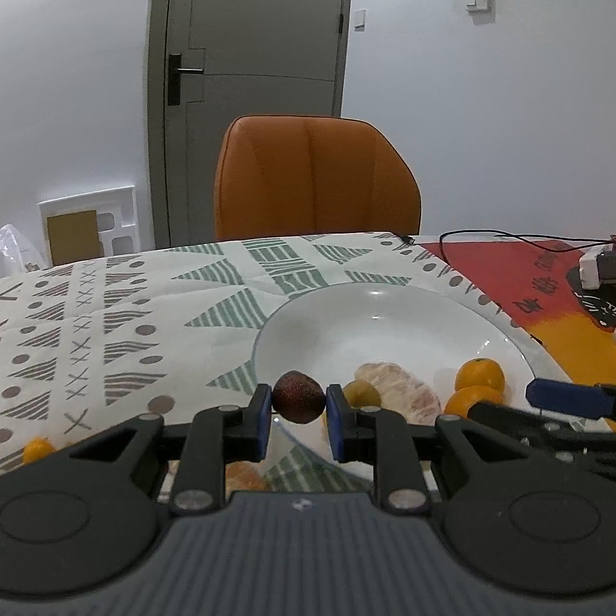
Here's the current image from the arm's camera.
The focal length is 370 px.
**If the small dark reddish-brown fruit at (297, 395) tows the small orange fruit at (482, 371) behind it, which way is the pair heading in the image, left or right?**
left

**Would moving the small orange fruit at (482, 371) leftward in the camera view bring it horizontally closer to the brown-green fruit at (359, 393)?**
yes

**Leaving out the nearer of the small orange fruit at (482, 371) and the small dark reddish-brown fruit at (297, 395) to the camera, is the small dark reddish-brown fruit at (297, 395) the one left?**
no

